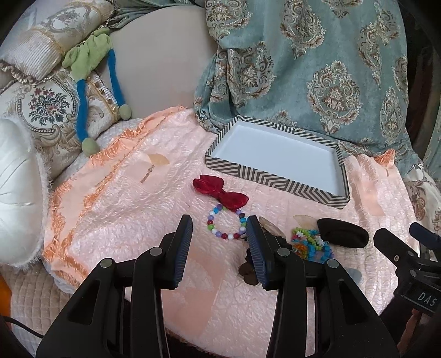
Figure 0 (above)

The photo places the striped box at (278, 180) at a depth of 12.7 inches.
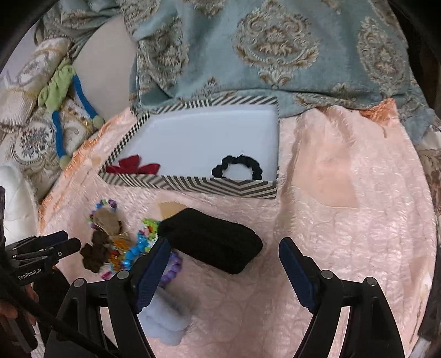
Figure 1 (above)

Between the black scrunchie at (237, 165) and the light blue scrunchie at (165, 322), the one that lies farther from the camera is the black scrunchie.
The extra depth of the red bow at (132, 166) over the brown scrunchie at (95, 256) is 4.2 inches.
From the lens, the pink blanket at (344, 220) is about 6.4 inches away.
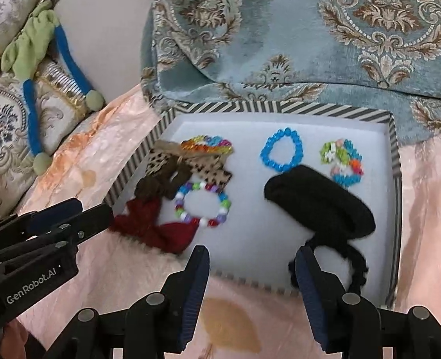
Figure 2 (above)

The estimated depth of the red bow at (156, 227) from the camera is 10.3 inches.
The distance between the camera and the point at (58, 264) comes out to 3.8 inches.
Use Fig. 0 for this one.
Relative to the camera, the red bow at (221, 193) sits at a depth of 11.8 inches.
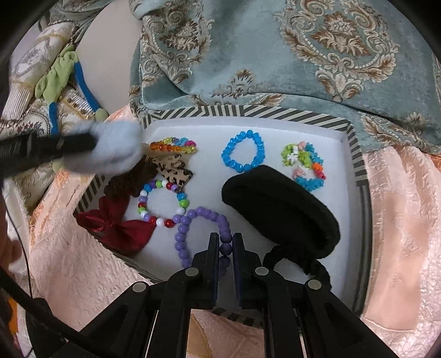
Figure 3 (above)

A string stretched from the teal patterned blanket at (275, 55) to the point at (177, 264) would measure 12.7 inches.
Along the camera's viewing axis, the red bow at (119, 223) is 6.8 inches out.
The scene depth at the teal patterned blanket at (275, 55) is 7.7 inches.
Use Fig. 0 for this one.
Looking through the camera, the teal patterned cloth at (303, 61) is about 15.8 inches away.
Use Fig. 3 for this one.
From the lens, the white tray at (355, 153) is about 5.4 inches away.
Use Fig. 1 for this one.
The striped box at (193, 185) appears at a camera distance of 8.7 inches.
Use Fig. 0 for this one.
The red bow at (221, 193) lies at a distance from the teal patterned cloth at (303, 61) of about 19.9 inches.
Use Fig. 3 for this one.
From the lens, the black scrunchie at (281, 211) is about 4.8 inches away.
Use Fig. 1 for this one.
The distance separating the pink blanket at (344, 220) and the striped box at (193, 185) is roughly 7.7 inches.
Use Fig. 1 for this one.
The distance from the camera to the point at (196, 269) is 6.7 inches.
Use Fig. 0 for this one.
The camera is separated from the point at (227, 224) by 11.0 inches.
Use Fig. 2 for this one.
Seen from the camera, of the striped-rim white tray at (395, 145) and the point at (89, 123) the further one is the point at (89, 123).
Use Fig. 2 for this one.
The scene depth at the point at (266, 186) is 9.2 inches.
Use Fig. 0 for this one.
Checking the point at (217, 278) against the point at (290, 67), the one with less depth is the point at (217, 278).
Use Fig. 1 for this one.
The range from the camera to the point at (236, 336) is 4.6 inches.
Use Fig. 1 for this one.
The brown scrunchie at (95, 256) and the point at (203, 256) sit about 6.6 inches from each other.
